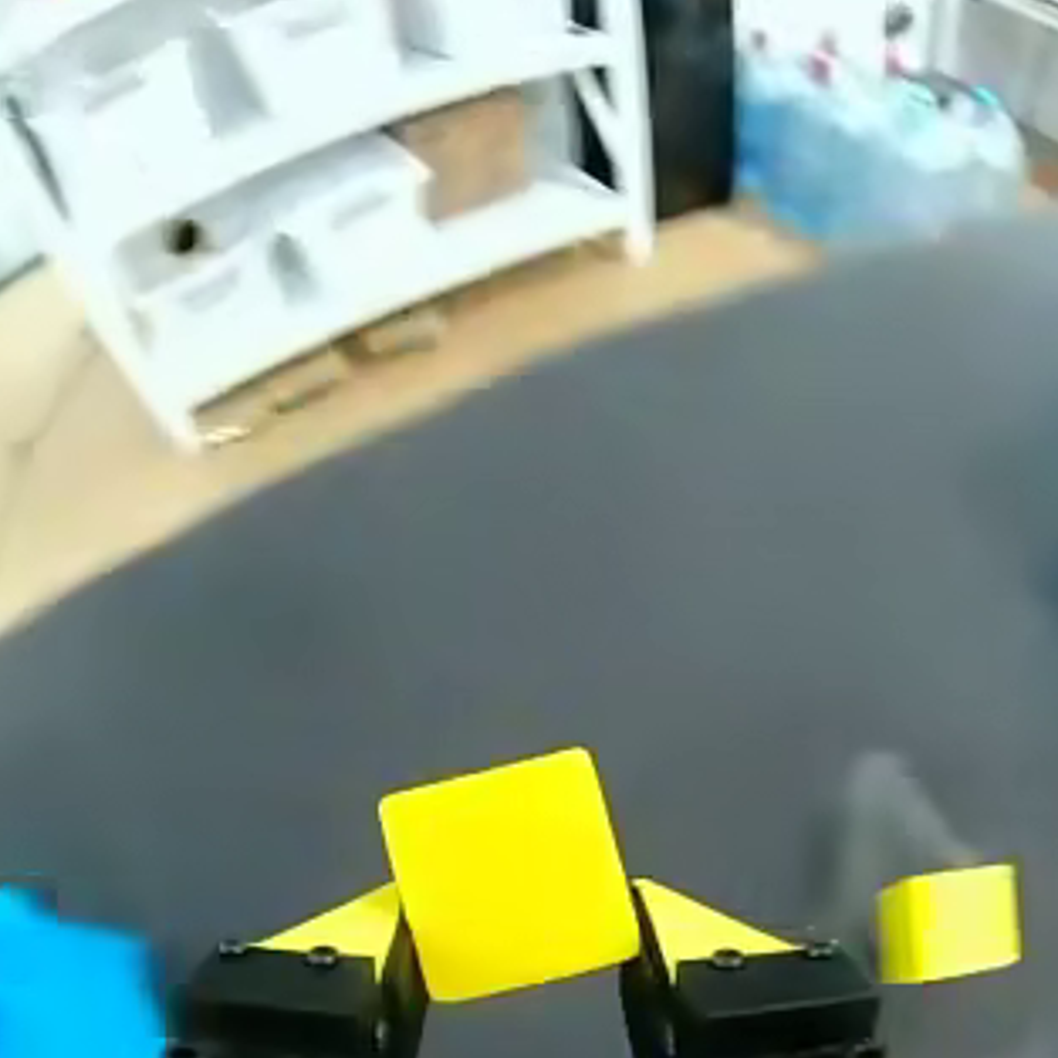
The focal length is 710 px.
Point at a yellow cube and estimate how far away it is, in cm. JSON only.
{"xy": [508, 867], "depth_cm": 10.6}
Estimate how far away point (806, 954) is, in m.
0.088
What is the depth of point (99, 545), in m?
1.264
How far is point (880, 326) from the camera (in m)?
0.306
